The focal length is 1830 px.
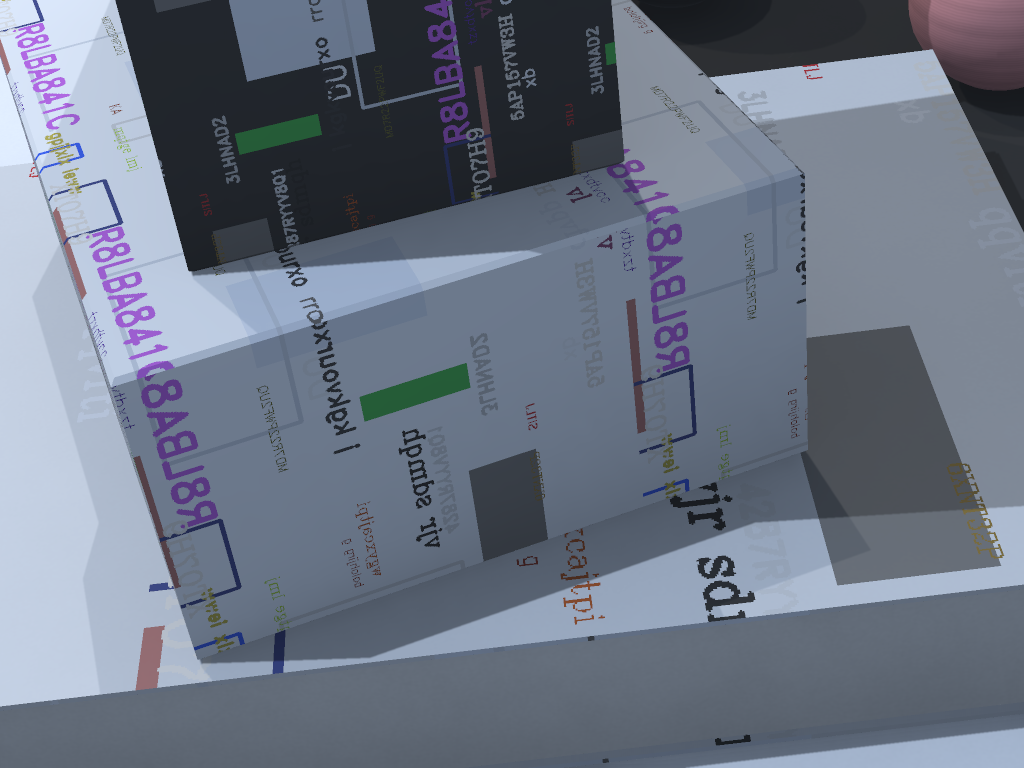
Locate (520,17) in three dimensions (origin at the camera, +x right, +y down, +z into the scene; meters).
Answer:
(0.001, -0.050, 0.250)

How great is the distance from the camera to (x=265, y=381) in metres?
0.251

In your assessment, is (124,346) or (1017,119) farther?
(1017,119)

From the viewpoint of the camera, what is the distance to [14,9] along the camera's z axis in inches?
13.08

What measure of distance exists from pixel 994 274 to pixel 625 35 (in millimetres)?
83

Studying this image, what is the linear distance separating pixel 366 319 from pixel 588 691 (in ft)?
0.233

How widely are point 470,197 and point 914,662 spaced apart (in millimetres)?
99

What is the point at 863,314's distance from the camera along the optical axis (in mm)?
324

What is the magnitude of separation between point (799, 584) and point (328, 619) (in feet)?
0.235

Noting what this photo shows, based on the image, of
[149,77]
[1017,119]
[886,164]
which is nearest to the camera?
[149,77]

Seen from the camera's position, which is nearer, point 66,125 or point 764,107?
point 66,125

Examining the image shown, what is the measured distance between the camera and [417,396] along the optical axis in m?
0.261

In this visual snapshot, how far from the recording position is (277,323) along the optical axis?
24.8 cm

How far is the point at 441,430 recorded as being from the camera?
26.7 cm

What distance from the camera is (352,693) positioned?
0.278m

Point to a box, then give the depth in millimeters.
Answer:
[423, 339], 256 millimeters

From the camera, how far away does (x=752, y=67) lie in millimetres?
453

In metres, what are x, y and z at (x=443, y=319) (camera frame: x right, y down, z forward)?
(-0.010, -0.009, 0.255)
